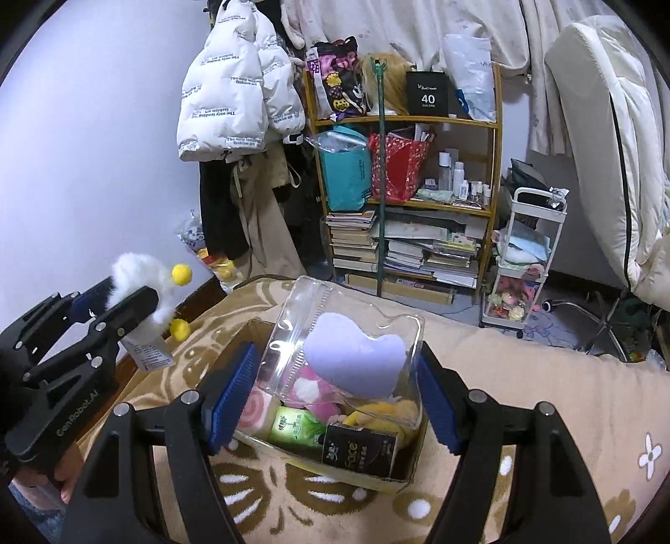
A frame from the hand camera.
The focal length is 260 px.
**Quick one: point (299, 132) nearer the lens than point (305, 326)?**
No.

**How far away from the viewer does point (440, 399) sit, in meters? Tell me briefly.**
From where the picture was taken, point (440, 399) is about 0.078m away.

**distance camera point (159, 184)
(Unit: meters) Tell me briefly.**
The camera sees point (159, 184) at a depth of 0.886m.

